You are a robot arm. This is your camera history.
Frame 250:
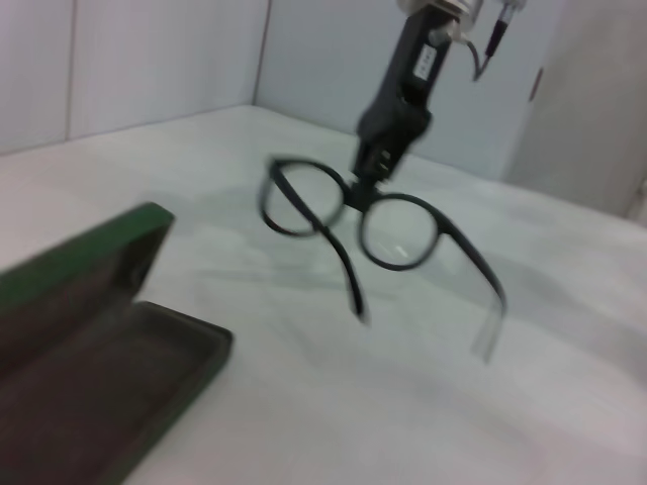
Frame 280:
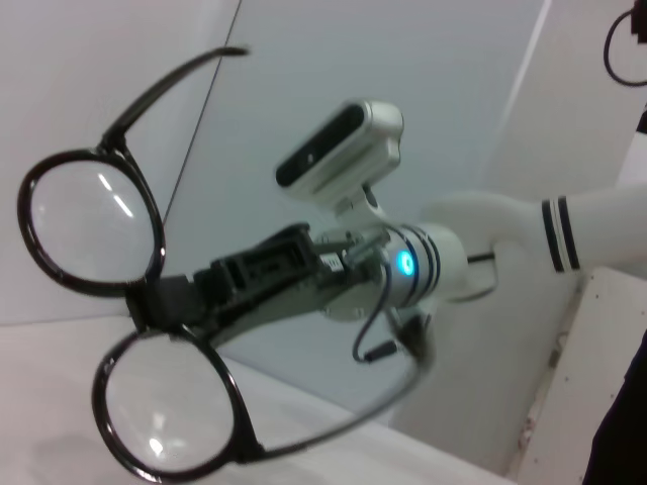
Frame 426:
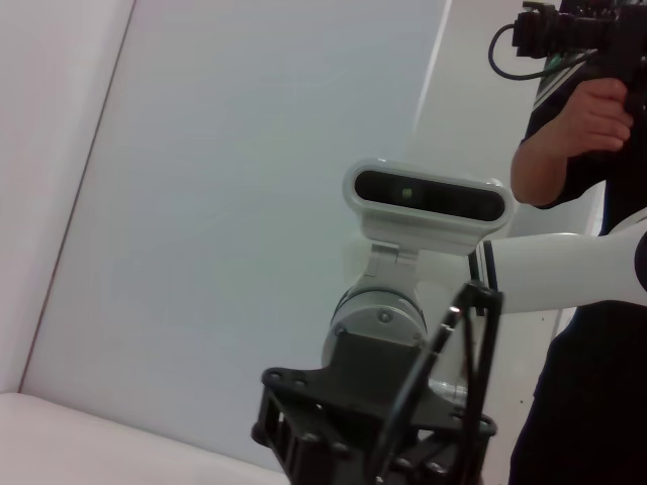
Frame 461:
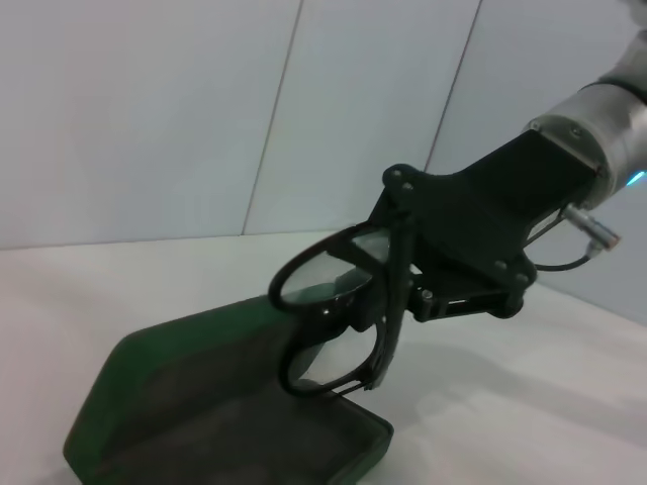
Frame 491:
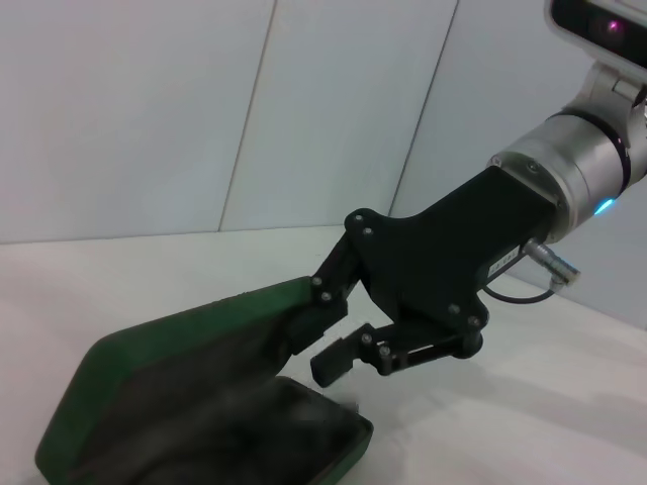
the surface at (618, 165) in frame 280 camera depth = 64.7 inches
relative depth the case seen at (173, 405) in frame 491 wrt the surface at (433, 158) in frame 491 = -25.8 inches
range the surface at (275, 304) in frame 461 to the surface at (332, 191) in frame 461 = 19.2 inches
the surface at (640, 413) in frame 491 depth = 20.0 inches
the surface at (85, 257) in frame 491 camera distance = 18.9 inches
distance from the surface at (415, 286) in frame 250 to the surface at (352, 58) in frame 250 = 18.6 inches
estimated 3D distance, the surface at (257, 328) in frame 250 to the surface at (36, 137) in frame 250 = 12.7 inches
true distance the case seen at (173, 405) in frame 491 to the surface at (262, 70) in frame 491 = 16.5 inches
